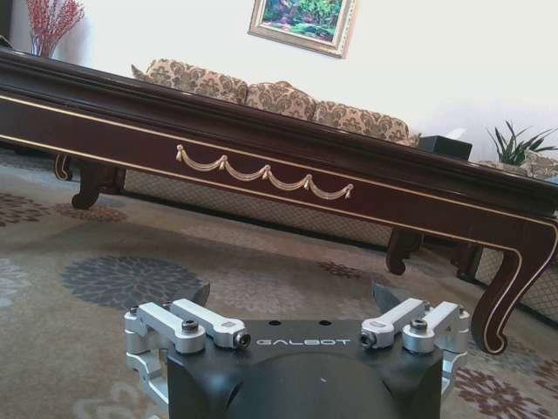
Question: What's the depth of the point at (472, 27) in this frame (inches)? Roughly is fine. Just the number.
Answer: 111

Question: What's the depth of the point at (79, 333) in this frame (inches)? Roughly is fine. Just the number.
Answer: 25

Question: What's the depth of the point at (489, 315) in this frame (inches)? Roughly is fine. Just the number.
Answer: 38

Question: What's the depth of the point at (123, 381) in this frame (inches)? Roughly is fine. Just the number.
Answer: 22

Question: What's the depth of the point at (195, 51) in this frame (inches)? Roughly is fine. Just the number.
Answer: 108

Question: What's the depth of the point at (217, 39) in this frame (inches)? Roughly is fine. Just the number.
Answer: 108

